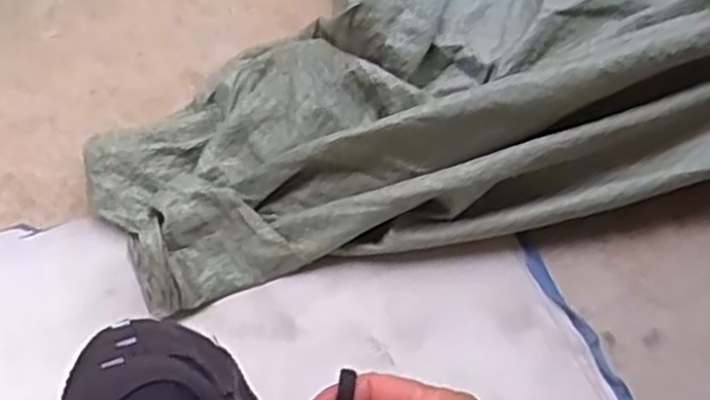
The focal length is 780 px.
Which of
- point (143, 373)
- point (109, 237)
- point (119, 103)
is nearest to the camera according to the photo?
point (143, 373)

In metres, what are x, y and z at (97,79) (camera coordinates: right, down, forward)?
(-0.354, -0.164, 1.062)

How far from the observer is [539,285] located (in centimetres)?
92.2

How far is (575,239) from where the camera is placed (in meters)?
0.960

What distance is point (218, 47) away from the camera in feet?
3.626

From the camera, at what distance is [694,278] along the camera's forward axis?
942mm

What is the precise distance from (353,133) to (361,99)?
4.9 cm

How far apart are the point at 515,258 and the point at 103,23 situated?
0.667 m

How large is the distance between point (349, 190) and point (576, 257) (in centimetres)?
28.7

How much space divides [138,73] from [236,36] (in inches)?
5.83

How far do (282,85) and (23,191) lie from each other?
344 millimetres

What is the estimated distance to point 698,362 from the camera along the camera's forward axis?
89.7 cm

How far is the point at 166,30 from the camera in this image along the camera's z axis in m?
1.121

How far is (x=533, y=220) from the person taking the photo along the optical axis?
3.054 feet

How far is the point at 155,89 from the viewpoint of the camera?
41.32 inches

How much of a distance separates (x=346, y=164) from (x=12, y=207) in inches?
16.11

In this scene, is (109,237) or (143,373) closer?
(143,373)

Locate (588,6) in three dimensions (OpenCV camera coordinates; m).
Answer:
(0.285, -0.237, 0.970)

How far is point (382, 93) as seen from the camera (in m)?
0.883

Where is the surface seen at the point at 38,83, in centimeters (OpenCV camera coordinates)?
(-42.9, -15.7, 104.7)

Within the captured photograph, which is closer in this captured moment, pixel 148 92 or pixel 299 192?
pixel 299 192

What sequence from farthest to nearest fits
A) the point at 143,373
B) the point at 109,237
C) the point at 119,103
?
the point at 119,103 → the point at 109,237 → the point at 143,373
